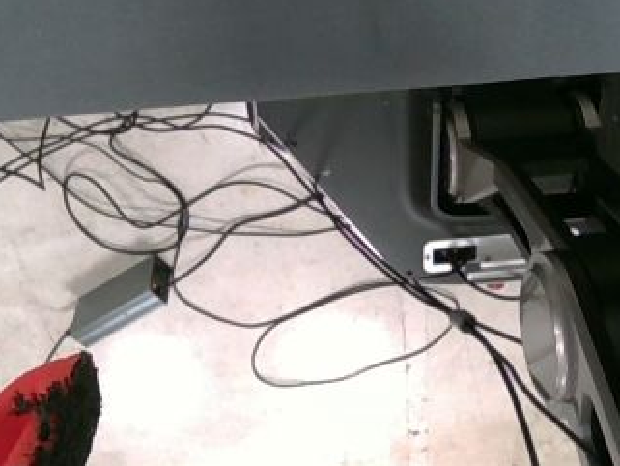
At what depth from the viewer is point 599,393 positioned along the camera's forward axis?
0.458 meters

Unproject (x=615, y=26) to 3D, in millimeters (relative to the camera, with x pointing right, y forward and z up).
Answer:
(87, 212, 59)

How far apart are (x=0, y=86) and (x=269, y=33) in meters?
0.079

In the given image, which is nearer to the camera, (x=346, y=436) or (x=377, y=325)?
(x=377, y=325)

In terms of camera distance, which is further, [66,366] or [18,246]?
[18,246]

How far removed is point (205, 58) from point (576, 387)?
0.384m

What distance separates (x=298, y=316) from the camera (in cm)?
154.4

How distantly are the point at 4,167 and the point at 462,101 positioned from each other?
796 millimetres

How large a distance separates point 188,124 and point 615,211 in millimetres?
738

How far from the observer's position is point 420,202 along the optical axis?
97.0 cm

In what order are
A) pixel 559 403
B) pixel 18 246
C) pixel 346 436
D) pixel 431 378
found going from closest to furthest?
pixel 559 403, pixel 18 246, pixel 431 378, pixel 346 436

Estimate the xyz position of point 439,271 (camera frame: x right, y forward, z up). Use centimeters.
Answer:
(17.8, 103.8, -5.3)

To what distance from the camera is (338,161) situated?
3.052 feet

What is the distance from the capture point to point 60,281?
1.465 metres

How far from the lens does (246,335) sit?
1.574m

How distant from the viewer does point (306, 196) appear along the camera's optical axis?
4.413 ft

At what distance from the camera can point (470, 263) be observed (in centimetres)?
102.7

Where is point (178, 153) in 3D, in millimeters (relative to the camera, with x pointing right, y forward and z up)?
(-224, 1282, 136)

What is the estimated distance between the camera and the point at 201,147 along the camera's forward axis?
127.5 centimetres

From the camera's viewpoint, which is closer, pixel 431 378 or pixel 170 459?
pixel 431 378

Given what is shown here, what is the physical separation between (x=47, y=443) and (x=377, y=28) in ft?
0.522

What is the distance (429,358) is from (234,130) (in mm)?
710

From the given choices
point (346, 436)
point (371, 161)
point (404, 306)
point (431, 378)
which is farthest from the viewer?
point (346, 436)
